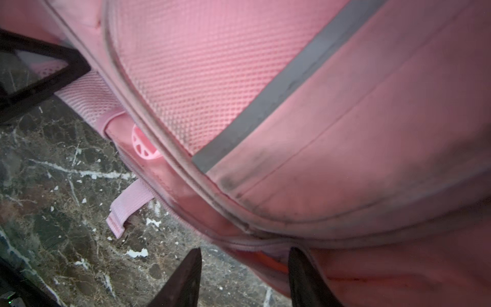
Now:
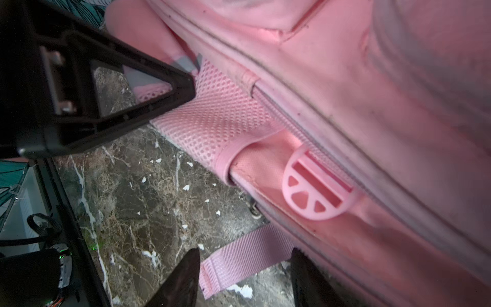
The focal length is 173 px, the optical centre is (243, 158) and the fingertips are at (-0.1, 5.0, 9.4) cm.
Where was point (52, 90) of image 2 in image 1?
out of view
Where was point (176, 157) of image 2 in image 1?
[67, 180]
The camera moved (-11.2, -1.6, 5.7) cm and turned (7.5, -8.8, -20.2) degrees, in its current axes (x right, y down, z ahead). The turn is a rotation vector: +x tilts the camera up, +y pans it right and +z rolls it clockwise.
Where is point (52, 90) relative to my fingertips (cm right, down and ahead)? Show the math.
Match in image 1: out of view, so can't triangulate
Depth by eye: about 7.8 cm
Right of the camera: about -8.7 cm
Down from the camera: about -2.9 cm
Offset = (right, down, depth) - fingertips = (-8.7, -2.9, 7.8) - (-0.1, 5.0, 9.4) = (-8.6, -7.9, -1.6) cm
Between the fingers? no
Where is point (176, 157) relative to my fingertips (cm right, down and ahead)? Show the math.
Match in image 1: (67, 180)
Lens distortion: small
Without the rotation = (67, 180) rotated by (-7.5, 8.8, 20.2) degrees = (113, 148)
Shift in x = 113 - 176 = -63 px
Pixels from centre = 113 - 243 = -130 px
Depth = (focal length * move right - pixels from centre * move ahead) / shift = (173 * (-11.2) - (-130) * 5.7) / (-63) = (-1937.6 - (-741)) / (-63) = -1196.6 / (-63) = 19.0 cm
Right of the camera = (x - centre x) * depth / focal length = (176 - 243) * 19.0 / 173 = -7.4 cm
Down from the camera = (y - centre y) * depth / focal length = (157 - 158) * 19.0 / 173 = -0.1 cm
Offset = (right, down, depth) - fingertips = (-7.4, -0.1, 19.0) - (-0.1, 5.0, 9.4) = (-7.3, -5.1, 9.6) cm
Between the fingers? no
